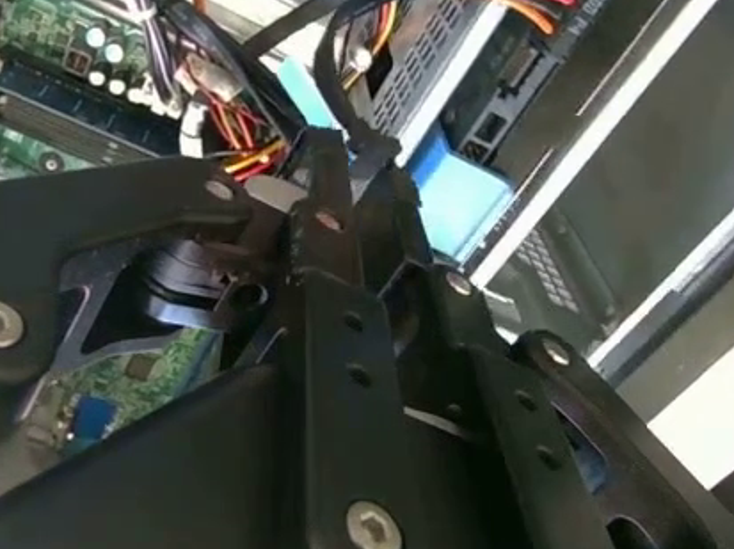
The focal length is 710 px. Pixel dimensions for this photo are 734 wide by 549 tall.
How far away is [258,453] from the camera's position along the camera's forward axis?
7.4 centimetres

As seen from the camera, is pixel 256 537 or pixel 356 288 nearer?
pixel 256 537

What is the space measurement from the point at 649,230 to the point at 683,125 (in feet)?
0.13

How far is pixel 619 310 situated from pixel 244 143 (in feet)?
0.49

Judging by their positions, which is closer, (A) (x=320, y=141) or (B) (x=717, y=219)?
(A) (x=320, y=141)

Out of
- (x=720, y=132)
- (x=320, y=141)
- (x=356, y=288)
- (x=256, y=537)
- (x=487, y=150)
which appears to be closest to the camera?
(x=256, y=537)

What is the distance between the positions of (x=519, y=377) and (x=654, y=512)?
0.082ft

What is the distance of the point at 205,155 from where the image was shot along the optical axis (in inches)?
10.32

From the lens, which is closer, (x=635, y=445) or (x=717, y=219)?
(x=635, y=445)

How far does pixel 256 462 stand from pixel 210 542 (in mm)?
11

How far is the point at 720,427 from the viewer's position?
49.5cm

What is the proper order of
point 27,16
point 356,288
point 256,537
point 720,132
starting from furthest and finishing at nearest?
1. point 27,16
2. point 720,132
3. point 356,288
4. point 256,537

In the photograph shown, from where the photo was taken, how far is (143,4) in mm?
226

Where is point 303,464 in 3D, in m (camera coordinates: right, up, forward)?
(-0.006, -0.018, 0.068)

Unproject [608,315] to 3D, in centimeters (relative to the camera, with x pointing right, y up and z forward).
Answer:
(8.1, -1.3, 24.8)

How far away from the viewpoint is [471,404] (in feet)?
0.31

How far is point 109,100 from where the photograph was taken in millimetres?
298

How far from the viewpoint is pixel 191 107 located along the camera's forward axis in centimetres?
25.4

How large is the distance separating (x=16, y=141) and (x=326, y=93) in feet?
0.72

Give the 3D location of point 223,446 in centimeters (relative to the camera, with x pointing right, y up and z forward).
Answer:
(-1.5, -1.8, 7.3)

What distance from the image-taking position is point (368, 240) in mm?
140

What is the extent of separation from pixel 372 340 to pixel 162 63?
0.19 metres

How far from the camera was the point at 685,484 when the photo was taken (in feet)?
0.34
